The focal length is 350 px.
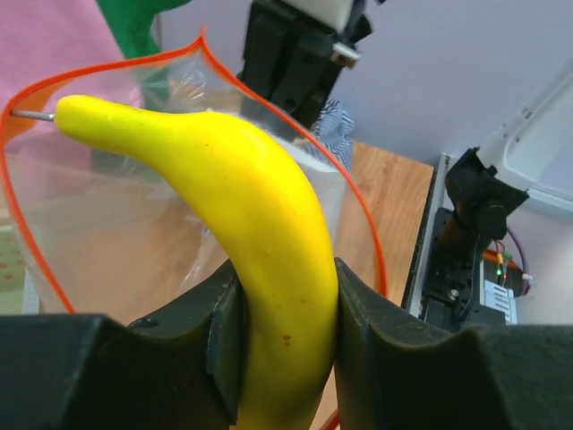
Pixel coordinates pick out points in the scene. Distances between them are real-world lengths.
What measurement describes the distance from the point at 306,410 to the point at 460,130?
72.2 cm

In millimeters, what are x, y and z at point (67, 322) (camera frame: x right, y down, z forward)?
(-22, 10, 34)

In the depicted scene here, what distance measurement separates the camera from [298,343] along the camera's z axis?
9.8 cm

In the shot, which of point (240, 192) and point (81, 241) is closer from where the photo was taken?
point (240, 192)

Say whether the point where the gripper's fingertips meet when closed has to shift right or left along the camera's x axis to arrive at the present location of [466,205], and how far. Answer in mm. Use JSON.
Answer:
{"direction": "right", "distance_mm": 209}

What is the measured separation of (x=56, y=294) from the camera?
1.179 feet

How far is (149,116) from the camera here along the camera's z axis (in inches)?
3.58

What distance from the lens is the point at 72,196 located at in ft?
1.332

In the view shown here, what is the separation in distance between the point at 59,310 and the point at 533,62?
2.570ft

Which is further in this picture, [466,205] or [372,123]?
[372,123]

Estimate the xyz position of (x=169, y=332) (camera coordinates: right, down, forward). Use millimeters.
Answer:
(-22, 21, 64)

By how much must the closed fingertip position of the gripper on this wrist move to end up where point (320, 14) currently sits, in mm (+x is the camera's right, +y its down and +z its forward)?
(19, -150, 75)

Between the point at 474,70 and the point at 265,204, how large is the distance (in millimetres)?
697

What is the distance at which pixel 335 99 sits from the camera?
76.6 cm

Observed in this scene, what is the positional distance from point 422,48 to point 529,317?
49.4 cm

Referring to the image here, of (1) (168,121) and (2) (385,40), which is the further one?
(2) (385,40)

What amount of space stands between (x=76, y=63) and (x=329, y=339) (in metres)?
0.276

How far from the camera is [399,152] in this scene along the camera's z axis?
2.562ft

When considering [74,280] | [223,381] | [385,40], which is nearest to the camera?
[223,381]

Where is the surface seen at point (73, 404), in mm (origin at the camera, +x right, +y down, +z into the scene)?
(-22, 18, 34)

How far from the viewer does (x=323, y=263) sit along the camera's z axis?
9.7 centimetres

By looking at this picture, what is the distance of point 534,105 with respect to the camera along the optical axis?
357mm

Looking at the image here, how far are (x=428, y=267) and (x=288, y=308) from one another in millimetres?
425

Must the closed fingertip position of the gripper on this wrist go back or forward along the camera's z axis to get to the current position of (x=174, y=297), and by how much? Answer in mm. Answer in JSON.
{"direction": "forward", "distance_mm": 240}

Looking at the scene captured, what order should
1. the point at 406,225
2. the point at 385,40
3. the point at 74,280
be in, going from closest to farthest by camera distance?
the point at 74,280 → the point at 406,225 → the point at 385,40

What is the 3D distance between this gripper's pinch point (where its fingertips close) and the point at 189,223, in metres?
0.361

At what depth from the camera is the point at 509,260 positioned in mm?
514
